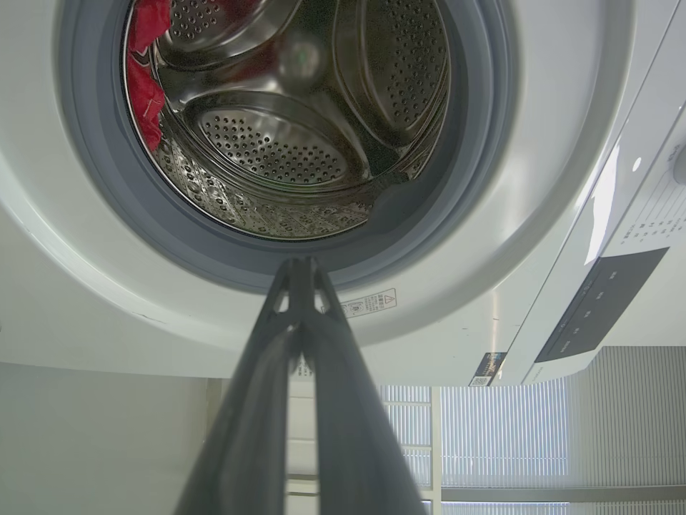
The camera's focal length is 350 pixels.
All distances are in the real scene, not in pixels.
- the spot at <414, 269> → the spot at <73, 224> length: 34.2 cm
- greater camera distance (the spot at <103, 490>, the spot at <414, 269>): the spot at <103, 490>
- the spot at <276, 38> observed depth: 56.5 cm
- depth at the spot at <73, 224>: 31.8 cm
